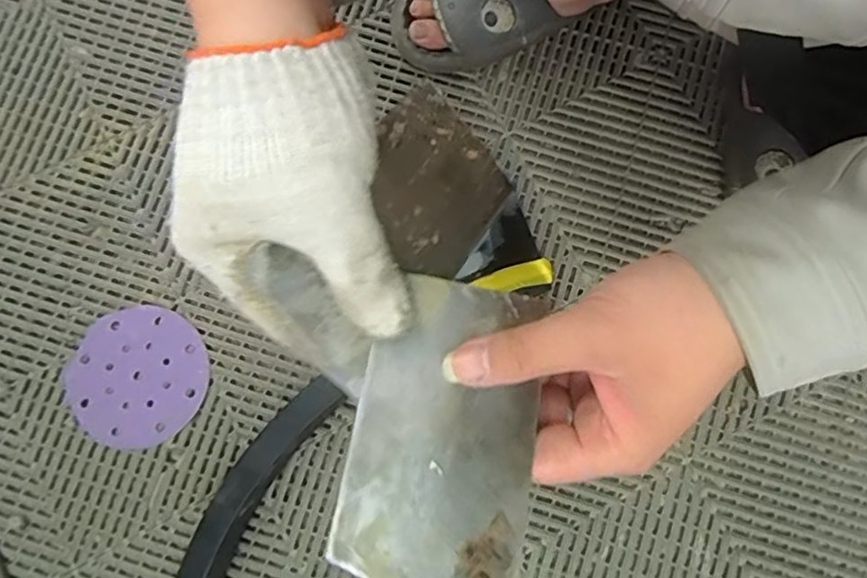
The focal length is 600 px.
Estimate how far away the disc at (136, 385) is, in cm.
63.7
